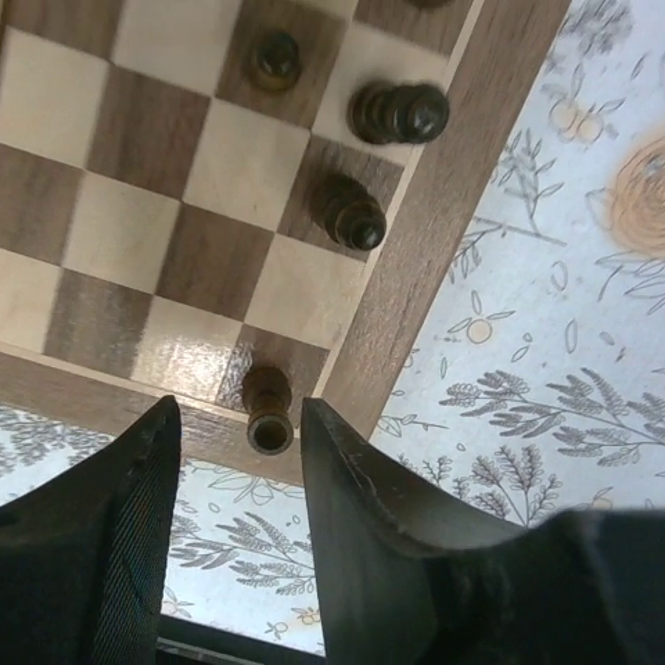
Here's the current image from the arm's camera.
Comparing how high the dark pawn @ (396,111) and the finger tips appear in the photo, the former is higher.
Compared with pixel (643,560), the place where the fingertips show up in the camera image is higher.
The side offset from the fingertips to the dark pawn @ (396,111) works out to 0.034 m right.
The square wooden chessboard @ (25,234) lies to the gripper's left.
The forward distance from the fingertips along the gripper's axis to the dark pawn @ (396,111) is 0.039 m.
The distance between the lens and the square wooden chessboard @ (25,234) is 0.182 m.
